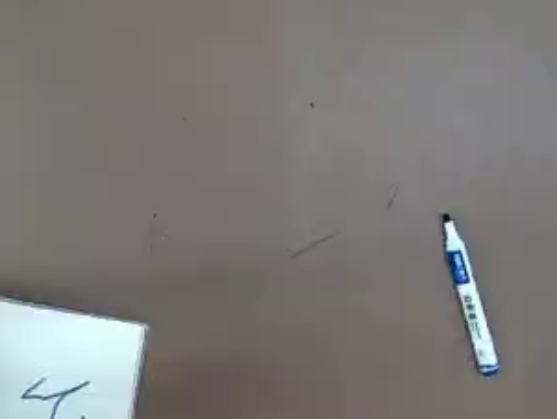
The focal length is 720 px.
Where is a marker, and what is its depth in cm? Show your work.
Pixel: (454, 247)
Edges: (444, 214), (492, 376)
Size in the image = sqrt((492 - 444)^2 + (376 - 214)^2) = 169 px
Real size ≈ 13.8 cm
Distance from the camera = focal length * real size / size in the image = 720 * 13.8 / 169 = 58.8 cm
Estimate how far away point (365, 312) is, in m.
0.591
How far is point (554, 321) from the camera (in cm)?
59.0
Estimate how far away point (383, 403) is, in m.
0.600
